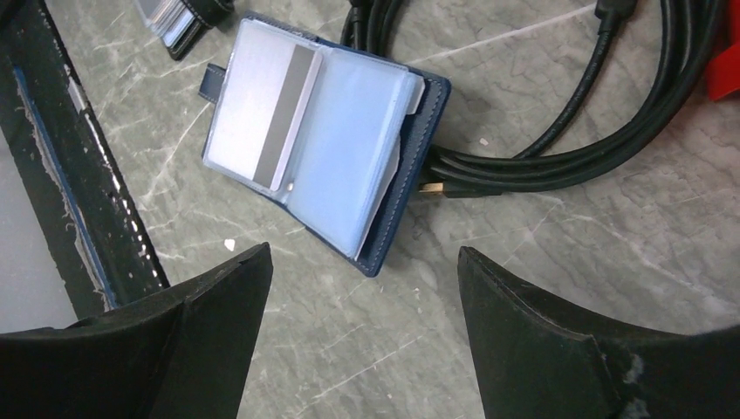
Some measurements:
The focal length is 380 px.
Along where the gripper points, the separation between its tips and the card holder at (368, 118) is 69 mm.
